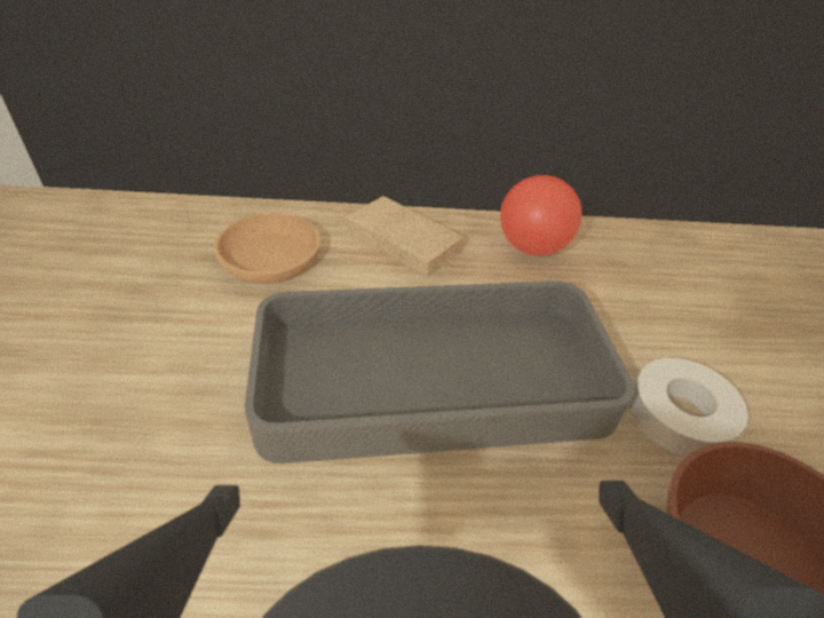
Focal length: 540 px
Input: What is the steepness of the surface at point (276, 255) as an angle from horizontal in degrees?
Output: 0
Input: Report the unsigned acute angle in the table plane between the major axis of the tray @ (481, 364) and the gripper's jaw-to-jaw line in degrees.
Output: 7
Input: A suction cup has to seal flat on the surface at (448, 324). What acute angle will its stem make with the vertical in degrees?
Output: 2
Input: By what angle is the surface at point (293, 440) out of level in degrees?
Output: 90
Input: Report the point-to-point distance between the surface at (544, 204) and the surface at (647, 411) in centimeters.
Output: 18
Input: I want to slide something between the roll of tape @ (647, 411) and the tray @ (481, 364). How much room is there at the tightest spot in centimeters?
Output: 1
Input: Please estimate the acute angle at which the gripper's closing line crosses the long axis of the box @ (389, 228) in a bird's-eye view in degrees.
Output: 40
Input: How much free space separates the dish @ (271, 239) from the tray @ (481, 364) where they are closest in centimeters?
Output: 4
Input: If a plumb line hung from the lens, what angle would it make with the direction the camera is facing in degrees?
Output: 47
